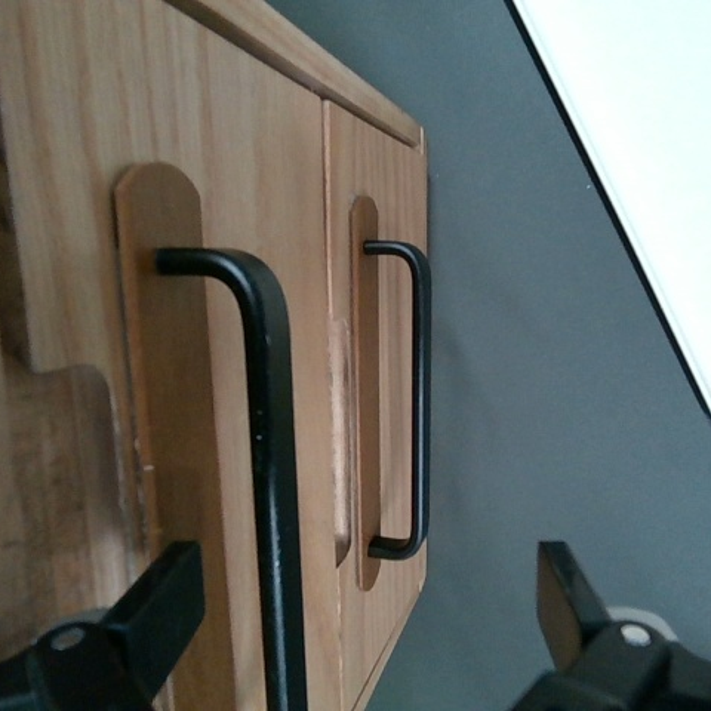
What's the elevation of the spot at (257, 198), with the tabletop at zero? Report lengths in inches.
around 8.8 inches
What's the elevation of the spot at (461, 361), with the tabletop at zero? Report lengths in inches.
around 0.0 inches
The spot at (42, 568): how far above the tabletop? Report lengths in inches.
around 12.6 inches
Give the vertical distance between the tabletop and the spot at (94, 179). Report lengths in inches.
around 11.6 inches
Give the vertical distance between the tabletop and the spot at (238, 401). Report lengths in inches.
around 9.7 inches
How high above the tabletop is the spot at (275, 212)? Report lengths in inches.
around 8.3 inches
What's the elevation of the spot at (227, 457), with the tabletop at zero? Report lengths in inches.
around 10.1 inches
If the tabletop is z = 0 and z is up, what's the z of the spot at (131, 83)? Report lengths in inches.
around 11.0 inches
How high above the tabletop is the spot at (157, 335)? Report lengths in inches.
around 11.2 inches
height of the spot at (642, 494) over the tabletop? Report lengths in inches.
around 0.0 inches
